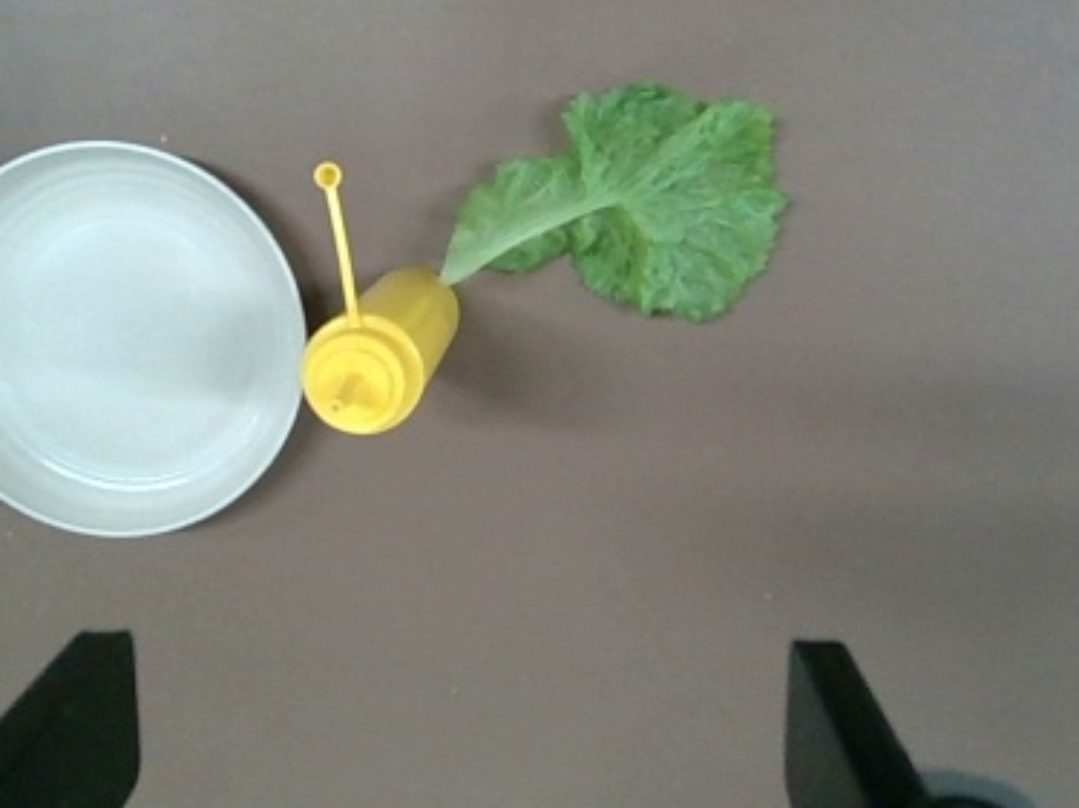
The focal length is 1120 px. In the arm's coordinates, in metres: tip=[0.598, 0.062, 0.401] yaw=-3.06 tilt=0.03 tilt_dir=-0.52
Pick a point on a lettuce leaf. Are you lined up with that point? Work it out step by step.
Lettuce leaf: at (663, 199)
Spot straight below the gripper: (537, 300)
Error right in the image ≈ 0.061 m
Error up in the image ≈ 0.052 m
Image right, in the arm's axes = (cos(yaw), sin(yaw)) = (cos(-3.06), sin(-3.06)) = (-0.997, -0.082)
Image up, in the arm's axes = (-sin(yaw), cos(yaw)) = (0.082, -0.997)
Move = error right × image right + error up × image up = 0.061 × (-0.997, -0.082) + 0.052 × (0.082, -0.997) = (-0.057, -0.057) m
Goal = tip + move = (0.598, 0.062) + (-0.057, -0.057) = (0.541, 0.005) m
Distance to move = √((-0.057)² + (-0.057)²) = 0.081 m
Lined up (within 0.02 m)? 0.081 ≥ 0.02, so no
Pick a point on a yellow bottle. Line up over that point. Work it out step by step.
Yellow bottle: at (369, 363)
Spot straight below the gripper: (537, 300)
Error right in the image ≈ -0.059 m
Error up in the image ≈ -0.002 m
Image right, in the arm's axes = (cos(yaw), sin(yaw)) = (cos(-3.06), sin(-3.06)) = (-0.997, -0.082)
Image up, in the arm's axes = (-sin(yaw), cos(yaw)) = (0.082, -0.997)
Move = error right × image right + error up × image up = -0.059 × (-0.997, -0.082) + (-0.002) × (0.082, -0.997) = (0.059, 0.007) m
Goal = tip + move = (0.598, 0.062) + (0.059, 0.007) = (0.657, 0.069) m
Distance to move = √(0.059² + 0.007²) = 0.059 m
Lined up already (within 0.02 m)? 0.059 ≥ 0.02, so no
